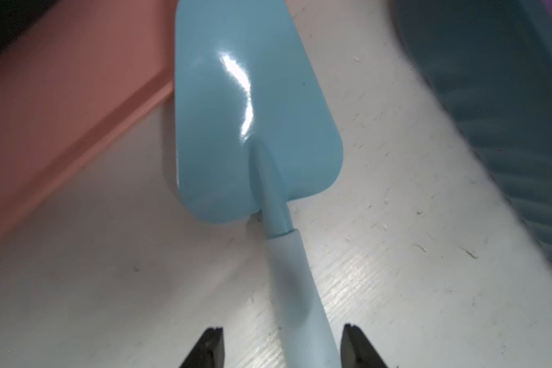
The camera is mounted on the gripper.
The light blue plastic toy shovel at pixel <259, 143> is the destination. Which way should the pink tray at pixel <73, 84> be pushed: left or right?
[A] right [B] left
A

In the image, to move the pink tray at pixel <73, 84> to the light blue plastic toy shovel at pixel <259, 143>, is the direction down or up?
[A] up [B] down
B

